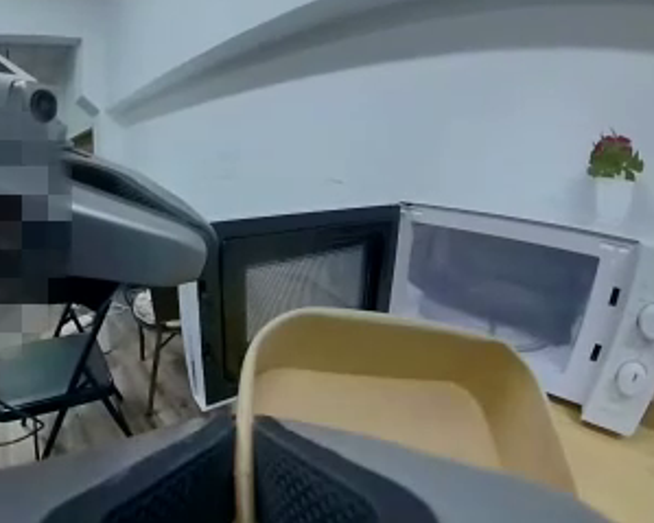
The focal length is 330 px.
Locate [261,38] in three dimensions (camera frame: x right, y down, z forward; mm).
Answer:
(-202, -810, 1043)

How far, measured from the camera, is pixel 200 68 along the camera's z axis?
1.371 metres

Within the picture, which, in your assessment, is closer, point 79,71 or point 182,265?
point 182,265

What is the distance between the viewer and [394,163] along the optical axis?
3.005ft

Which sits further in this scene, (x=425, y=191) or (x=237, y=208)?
(x=237, y=208)

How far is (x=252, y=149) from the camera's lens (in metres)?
1.298

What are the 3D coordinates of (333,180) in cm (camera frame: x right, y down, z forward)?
(2.6, -26.1, 106.5)

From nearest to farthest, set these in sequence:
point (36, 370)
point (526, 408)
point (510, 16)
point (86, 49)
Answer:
point (526, 408)
point (510, 16)
point (36, 370)
point (86, 49)

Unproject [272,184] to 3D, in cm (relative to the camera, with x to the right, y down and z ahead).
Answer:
(-20.7, -30.1, 126.0)

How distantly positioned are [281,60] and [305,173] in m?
0.441

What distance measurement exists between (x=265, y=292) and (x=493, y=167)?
634 mm

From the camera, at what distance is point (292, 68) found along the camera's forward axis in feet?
3.528

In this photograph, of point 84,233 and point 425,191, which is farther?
point 425,191

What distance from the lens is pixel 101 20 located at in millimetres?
2048

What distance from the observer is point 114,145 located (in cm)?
242.6

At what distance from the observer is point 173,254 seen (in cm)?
11.7

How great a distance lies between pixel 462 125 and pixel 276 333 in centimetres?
81.5

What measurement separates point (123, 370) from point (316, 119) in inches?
59.46

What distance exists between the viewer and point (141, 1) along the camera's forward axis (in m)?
1.496

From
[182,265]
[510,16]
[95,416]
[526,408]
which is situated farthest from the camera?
[95,416]

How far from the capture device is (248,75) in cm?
122.4

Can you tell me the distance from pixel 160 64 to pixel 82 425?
5.987ft

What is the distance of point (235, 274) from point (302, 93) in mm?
919
